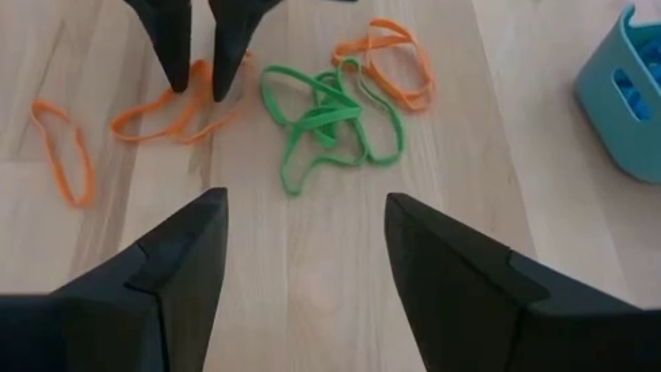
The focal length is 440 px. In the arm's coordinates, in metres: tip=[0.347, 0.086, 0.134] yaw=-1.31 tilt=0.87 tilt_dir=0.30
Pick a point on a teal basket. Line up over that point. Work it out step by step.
Teal basket: pixel (652, 143)
Spot straight below the gripper: (299, 296)
Gap right in the image ≈ 0.194 m
Gap up in the image ≈ 0.074 m
Image right, in the arm's axes = (cos(yaw), sin(yaw)) = (cos(-1.31), sin(-1.31)) = (0.258, -0.966)
Image up, in the arm's axes = (-sin(yaw), cos(yaw)) = (0.966, 0.258)
Move = gap right × image right + gap up × image up = 0.194 × (0.258, -0.966) + 0.074 × (0.966, 0.258) = (0.122, -0.168) m
Target = tip + move = (0.347, 0.086) + (0.122, -0.168) = (0.469, -0.082) m
Length of the move = √(0.122² + (-0.168)²) = 0.208 m
Already lined up (within 0.02 m)? 0.208 ≥ 0.02, so no
